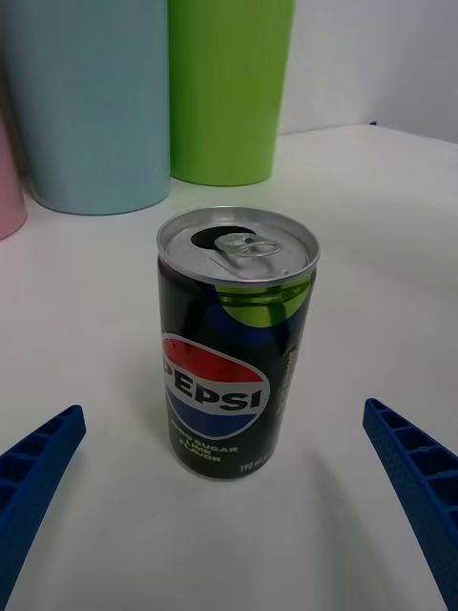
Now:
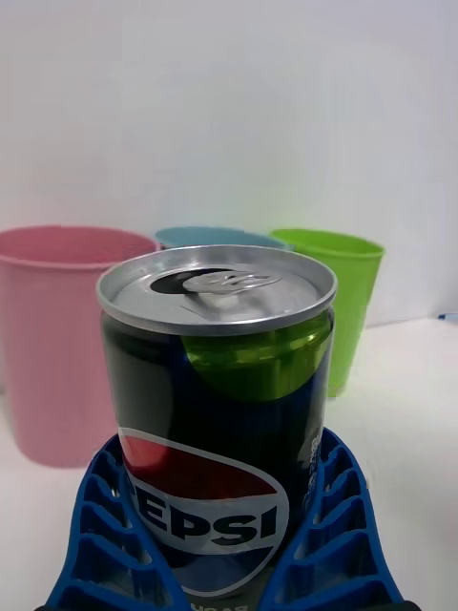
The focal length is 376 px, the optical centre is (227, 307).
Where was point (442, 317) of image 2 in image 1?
[373, 124]
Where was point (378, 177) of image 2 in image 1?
out of view
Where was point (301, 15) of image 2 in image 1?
out of view
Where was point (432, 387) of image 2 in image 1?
[366, 168]
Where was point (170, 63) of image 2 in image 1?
out of view
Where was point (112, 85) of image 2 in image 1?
out of view
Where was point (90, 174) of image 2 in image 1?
out of view
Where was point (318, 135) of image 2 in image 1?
out of view
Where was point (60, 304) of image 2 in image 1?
out of view
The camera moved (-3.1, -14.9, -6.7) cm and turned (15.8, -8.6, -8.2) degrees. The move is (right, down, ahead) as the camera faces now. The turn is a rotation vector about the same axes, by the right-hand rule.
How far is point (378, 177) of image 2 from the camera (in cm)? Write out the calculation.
Same point in image 1: out of view, so can't triangulate
Depth by eye ≈ 65.2 cm
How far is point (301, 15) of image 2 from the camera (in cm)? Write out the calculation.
Same point in image 1: out of view, so can't triangulate
Depth by eye ≈ 48.0 cm
